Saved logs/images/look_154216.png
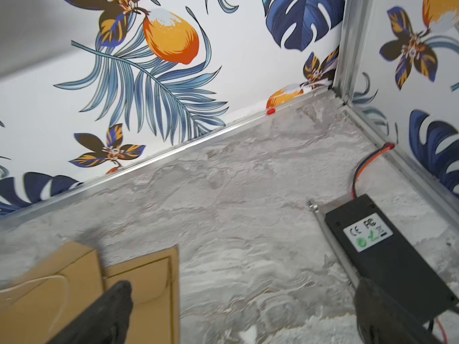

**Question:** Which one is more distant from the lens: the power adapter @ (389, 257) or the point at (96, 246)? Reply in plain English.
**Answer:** The point at (96, 246) is further away.

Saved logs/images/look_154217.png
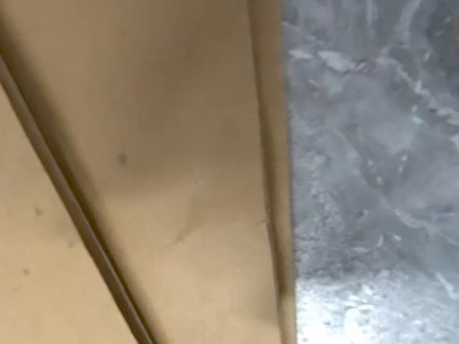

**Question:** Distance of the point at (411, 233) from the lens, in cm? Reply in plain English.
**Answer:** Approximately 11.3 cm.

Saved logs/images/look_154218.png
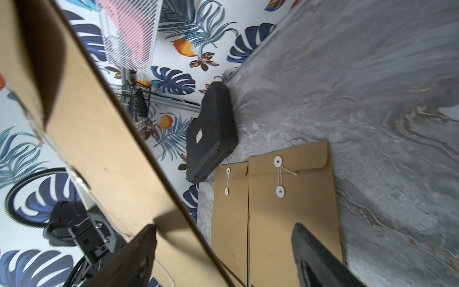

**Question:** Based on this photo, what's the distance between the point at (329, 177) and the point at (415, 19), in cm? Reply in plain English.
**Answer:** Straight line: 23.4 cm.

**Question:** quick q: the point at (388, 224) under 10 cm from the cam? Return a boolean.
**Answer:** False

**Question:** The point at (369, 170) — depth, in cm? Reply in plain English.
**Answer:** I'd say 25.8 cm.

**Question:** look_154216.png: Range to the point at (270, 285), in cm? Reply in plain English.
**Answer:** I'd say 30.4 cm.

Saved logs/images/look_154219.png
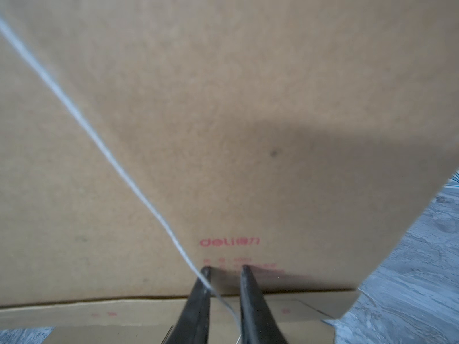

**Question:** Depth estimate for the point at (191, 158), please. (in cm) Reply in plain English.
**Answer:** It's 6.0 cm away.

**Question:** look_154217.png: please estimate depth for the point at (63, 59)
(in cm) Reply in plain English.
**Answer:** 11.1 cm.

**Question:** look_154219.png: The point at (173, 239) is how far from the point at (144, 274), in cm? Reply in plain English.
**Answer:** They're about 3.8 cm apart.

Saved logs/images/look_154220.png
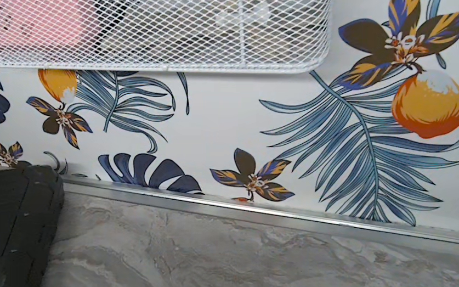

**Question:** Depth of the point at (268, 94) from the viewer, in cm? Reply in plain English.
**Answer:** 52.2 cm or so.

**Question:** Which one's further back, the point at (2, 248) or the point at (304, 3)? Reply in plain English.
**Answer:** The point at (2, 248), it's more distant.

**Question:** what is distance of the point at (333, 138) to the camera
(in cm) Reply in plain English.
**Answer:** Roughly 54.2 cm from the viewpoint.

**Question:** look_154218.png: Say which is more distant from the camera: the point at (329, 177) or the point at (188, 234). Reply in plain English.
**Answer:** The point at (329, 177) is further away.

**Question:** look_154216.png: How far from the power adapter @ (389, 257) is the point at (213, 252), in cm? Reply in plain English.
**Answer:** Approximately 23.1 cm.

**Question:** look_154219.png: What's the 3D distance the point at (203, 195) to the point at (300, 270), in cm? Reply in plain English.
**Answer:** That's roughly 6.8 cm.

